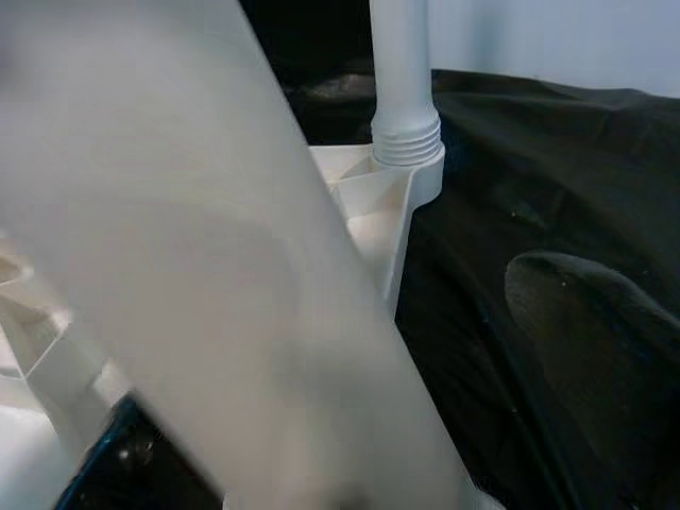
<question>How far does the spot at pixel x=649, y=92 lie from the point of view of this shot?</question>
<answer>36 centimetres</answer>
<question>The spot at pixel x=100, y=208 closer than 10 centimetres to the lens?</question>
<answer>Yep</answer>
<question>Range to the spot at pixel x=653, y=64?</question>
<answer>36 centimetres</answer>
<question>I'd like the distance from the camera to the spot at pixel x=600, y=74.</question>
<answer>38 centimetres</answer>
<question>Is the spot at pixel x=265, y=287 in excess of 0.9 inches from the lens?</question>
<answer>Yep</answer>
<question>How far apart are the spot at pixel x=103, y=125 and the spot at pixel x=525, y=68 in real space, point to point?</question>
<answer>45 centimetres</answer>
